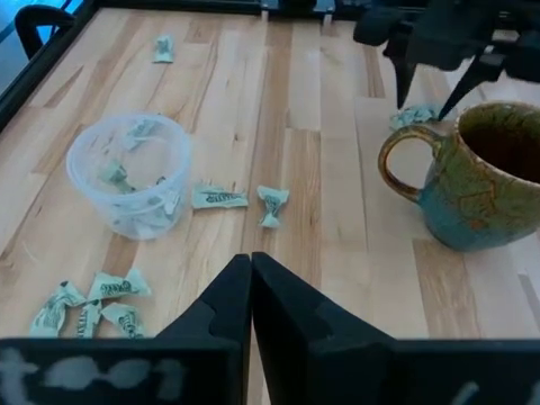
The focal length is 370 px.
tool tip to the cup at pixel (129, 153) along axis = 27 cm
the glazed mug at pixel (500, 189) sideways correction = right by 19 cm
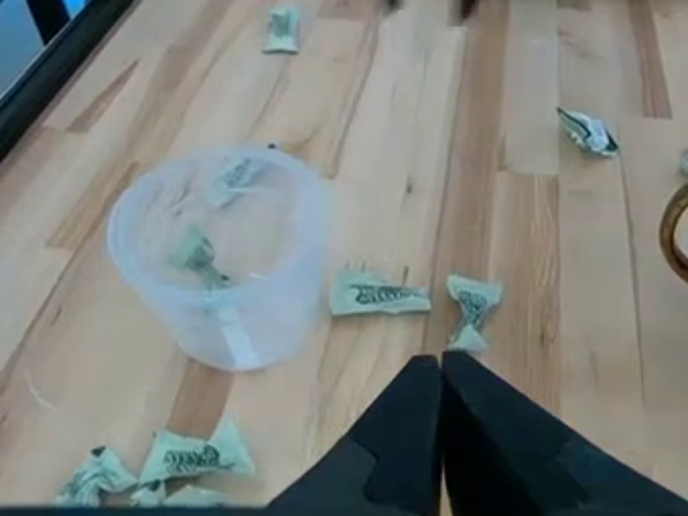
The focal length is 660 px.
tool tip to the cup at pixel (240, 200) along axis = 27 cm
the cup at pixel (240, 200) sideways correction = left by 9 cm
